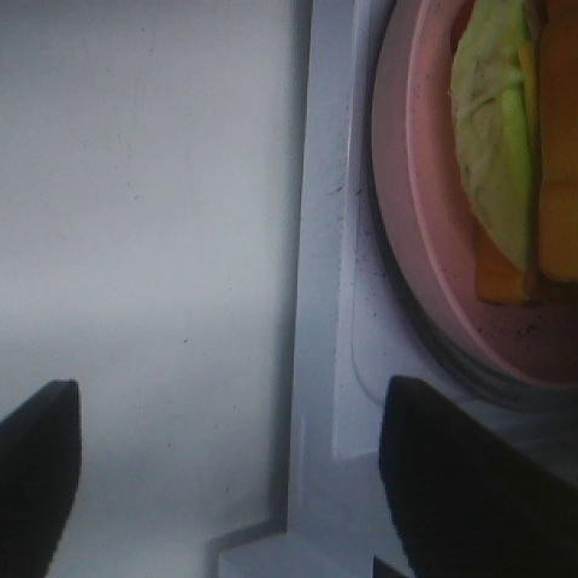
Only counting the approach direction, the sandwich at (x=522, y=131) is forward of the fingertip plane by 14.6 cm.
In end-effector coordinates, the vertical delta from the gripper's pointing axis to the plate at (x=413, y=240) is 0.4 cm up.
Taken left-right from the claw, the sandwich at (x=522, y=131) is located 12.1 cm right.
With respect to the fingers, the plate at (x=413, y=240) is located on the right.
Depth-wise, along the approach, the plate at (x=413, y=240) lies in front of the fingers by 10.1 cm.
